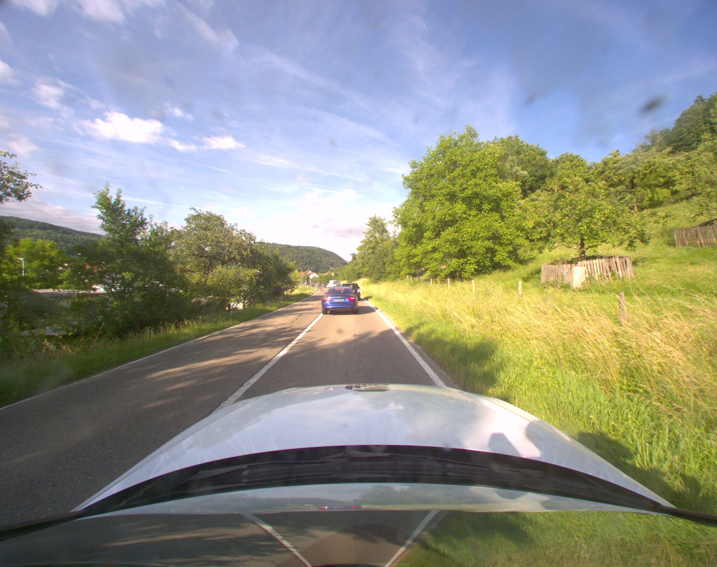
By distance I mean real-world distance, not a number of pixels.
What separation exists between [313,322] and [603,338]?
872 centimetres

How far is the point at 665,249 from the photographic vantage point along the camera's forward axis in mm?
13890

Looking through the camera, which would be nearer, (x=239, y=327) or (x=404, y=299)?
(x=239, y=327)

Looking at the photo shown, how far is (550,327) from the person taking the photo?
5.65 meters

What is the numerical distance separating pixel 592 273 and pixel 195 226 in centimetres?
2368

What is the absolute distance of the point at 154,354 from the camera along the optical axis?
20.2 feet

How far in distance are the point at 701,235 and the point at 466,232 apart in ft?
35.7

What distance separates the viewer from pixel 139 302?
8.28 m

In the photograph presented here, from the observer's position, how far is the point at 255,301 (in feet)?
63.1

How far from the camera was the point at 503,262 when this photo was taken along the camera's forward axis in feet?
67.1

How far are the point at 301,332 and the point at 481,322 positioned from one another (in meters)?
5.43

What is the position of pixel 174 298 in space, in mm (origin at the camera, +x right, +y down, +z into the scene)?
(-7008, 604, 9946)

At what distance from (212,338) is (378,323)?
217 inches

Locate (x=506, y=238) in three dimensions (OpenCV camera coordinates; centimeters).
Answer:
(995, -296, 1869)

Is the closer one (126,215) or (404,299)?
(126,215)

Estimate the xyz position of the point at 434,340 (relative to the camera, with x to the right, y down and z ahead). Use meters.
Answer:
(1.75, 1.44, 6.67)

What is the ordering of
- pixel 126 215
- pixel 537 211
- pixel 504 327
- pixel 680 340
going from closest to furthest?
1. pixel 680 340
2. pixel 504 327
3. pixel 126 215
4. pixel 537 211

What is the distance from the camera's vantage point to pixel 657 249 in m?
14.3

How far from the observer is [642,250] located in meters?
15.0

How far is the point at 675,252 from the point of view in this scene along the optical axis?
12866 mm

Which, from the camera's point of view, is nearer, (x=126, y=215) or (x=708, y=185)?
(x=126, y=215)

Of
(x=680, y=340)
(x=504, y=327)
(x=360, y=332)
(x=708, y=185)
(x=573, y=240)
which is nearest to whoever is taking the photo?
(x=680, y=340)

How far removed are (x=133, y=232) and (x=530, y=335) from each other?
41.3 feet
